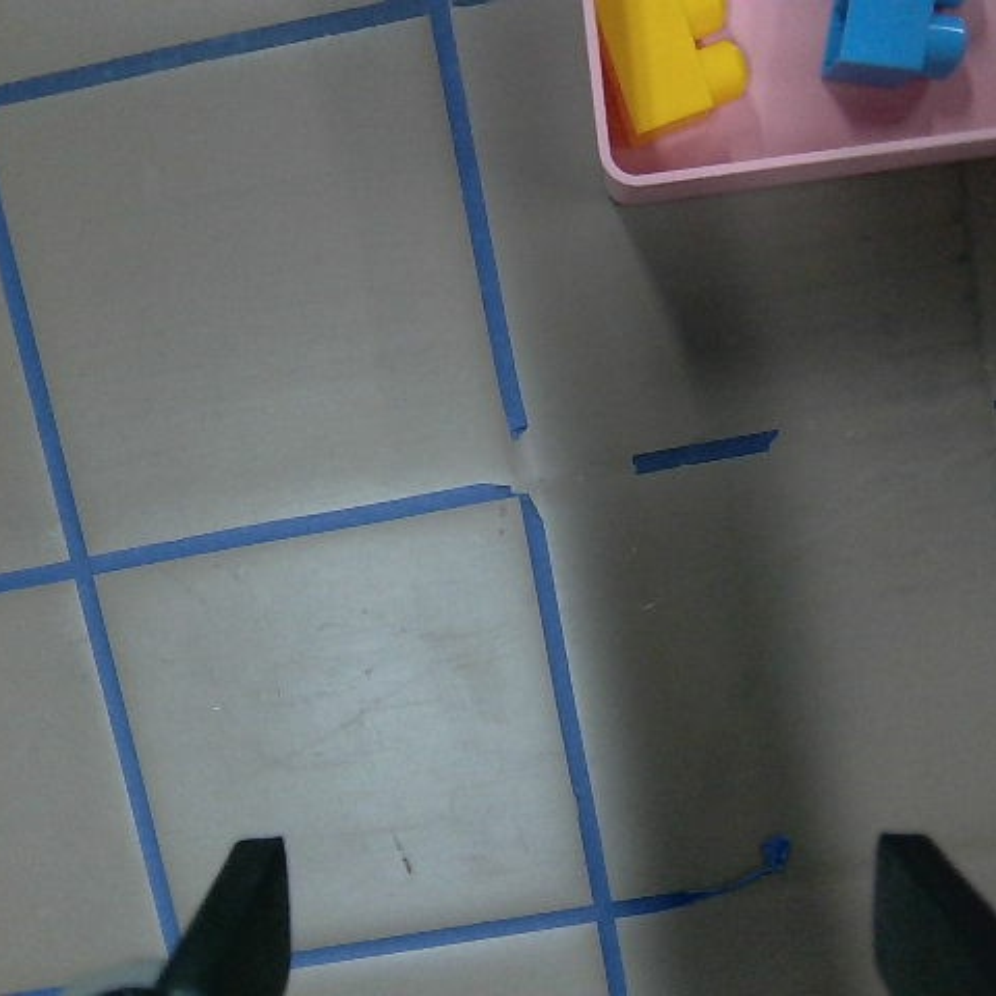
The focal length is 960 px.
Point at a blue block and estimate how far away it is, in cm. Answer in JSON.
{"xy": [887, 42], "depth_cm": 42.5}
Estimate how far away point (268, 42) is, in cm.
47.0
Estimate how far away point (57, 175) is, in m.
0.48
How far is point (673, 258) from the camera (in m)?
0.48
